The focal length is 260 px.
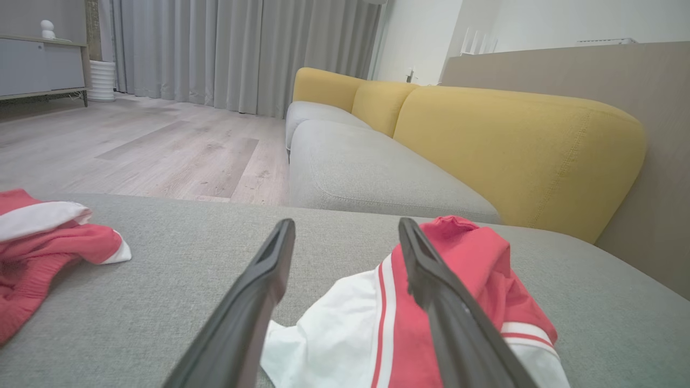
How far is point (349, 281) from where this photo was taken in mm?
220

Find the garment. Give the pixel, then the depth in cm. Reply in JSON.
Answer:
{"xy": [474, 280], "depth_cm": 18.4}

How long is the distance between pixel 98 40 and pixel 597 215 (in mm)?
3685

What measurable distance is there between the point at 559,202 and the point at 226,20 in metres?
3.610

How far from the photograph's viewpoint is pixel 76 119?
70.19 inches

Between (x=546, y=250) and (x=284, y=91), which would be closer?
(x=546, y=250)

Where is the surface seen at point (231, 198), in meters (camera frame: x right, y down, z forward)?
(-0.518, -0.035, 1.195)

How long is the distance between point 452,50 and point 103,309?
6.889 ft

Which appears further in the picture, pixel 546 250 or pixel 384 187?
pixel 384 187

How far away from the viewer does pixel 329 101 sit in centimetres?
265.7

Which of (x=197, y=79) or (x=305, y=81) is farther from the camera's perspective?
(x=197, y=79)

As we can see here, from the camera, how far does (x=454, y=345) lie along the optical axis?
62 mm

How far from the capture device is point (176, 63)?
299.7cm

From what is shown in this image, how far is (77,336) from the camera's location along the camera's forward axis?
0.169m

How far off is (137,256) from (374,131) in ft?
4.596

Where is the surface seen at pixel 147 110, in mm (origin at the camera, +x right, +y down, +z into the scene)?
(-1850, -890, 2409)

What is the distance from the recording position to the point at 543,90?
3.444 feet

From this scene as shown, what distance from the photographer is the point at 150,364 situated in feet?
0.539
